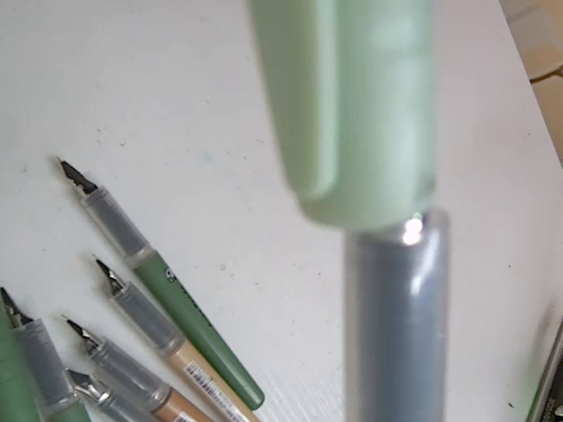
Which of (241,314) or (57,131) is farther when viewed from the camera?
(241,314)

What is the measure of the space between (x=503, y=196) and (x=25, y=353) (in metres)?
0.391

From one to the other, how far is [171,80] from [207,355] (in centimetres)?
11.9

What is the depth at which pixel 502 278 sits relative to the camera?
0.436m

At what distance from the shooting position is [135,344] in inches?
9.12

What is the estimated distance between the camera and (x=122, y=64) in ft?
0.853

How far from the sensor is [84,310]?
224mm

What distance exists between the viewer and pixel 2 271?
21.1cm

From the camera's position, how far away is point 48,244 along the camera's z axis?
0.223 metres

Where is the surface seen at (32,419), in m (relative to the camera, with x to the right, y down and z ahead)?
(-0.079, 0.065, 0.194)

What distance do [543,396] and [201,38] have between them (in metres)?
0.383

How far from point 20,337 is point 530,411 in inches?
15.28

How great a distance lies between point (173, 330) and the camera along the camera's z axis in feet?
0.775

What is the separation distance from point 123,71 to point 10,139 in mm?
56

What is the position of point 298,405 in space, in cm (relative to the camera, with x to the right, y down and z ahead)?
(1.0, 9.3, 27.4)

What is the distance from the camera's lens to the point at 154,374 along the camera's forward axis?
22.8cm

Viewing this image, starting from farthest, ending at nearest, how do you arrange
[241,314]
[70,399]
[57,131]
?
[241,314]
[57,131]
[70,399]

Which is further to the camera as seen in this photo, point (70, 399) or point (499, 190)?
point (499, 190)

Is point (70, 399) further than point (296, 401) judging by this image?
No

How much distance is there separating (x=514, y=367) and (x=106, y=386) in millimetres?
331

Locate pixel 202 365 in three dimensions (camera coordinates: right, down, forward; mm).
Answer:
(-32, 62, 239)

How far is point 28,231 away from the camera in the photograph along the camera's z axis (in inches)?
8.64

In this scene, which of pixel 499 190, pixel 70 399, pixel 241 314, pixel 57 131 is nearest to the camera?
pixel 70 399
